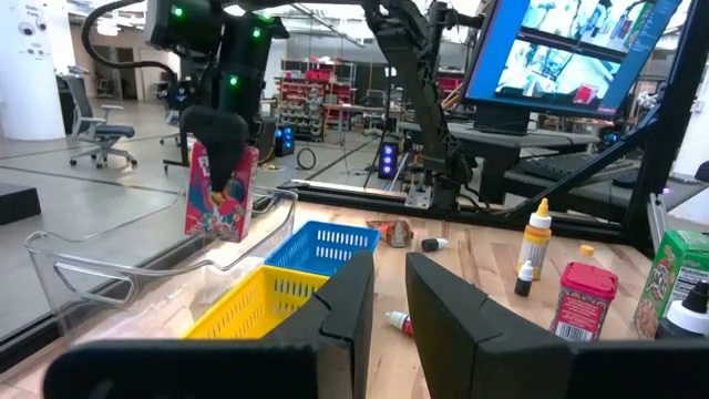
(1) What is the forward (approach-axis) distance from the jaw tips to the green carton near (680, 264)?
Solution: About 0.233 m.
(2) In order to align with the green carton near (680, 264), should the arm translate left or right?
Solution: Right.
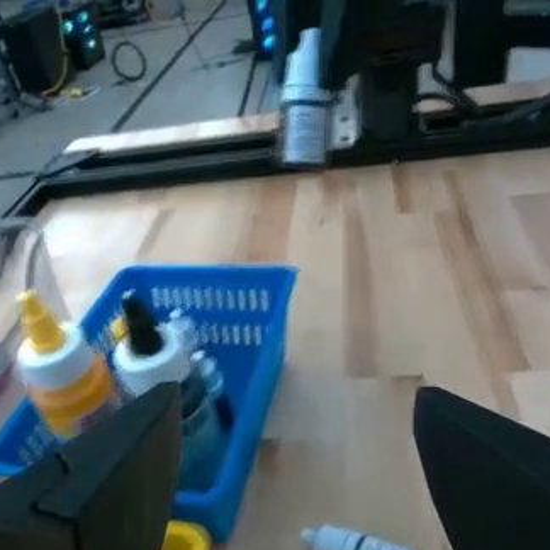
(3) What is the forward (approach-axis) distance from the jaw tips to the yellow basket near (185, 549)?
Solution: About 0.056 m.
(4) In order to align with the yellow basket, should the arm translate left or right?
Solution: Left.
